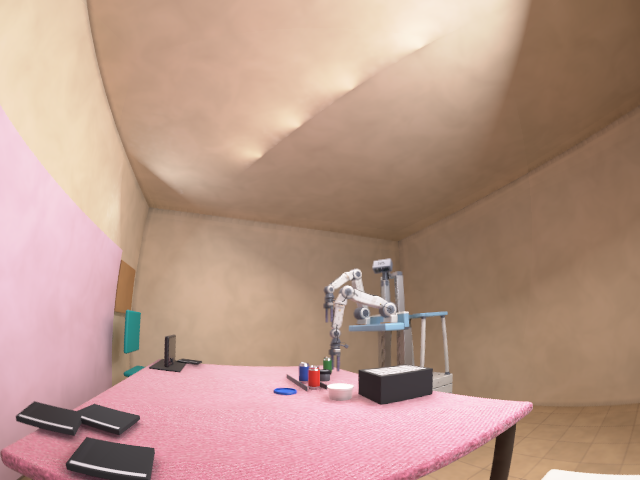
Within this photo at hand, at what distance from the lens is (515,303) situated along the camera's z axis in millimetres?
2396

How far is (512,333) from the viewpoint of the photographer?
7.714ft

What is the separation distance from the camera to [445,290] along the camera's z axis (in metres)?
3.477

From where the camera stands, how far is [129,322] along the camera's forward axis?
2.005 m

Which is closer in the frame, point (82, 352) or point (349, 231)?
point (82, 352)

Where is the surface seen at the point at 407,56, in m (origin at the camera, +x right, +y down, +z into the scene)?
(0.536, -1.124, 1.329)

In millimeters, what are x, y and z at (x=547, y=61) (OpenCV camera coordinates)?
(1542, -1210, 1072)

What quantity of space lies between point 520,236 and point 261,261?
3.319m

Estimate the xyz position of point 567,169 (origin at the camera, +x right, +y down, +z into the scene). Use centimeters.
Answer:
(254.6, -72.5, 188.3)

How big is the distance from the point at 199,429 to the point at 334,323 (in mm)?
1240

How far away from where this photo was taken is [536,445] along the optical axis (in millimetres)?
1088

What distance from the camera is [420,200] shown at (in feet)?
10.441

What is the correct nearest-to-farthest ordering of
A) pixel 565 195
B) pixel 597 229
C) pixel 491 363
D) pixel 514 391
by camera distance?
pixel 597 229 < pixel 565 195 < pixel 514 391 < pixel 491 363

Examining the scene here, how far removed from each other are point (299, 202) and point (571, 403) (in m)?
3.832

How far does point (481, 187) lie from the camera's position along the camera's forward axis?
9.140ft

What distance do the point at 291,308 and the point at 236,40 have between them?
321.5cm

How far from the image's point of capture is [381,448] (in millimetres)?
511

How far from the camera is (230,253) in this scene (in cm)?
355.8

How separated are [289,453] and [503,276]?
305.2cm

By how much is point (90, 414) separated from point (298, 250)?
11.691 feet

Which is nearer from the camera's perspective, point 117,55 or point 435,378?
point 117,55

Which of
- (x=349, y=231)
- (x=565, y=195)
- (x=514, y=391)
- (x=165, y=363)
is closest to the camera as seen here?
(x=165, y=363)

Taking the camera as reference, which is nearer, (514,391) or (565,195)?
(565,195)
